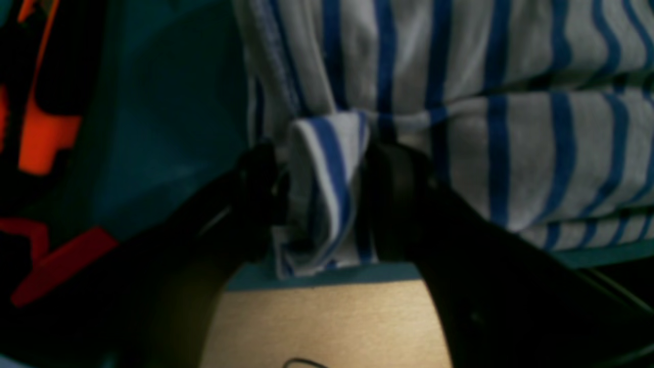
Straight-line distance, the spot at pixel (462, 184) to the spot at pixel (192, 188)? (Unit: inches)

Around 4.6in.

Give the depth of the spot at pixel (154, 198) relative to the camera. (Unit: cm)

The spot at pixel (154, 198) sits about 12.0cm away.

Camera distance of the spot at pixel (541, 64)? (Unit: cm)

Approximately 11.0cm.

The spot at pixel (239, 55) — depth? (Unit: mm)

Roughly 108mm.

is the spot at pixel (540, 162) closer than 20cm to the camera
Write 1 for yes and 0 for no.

1

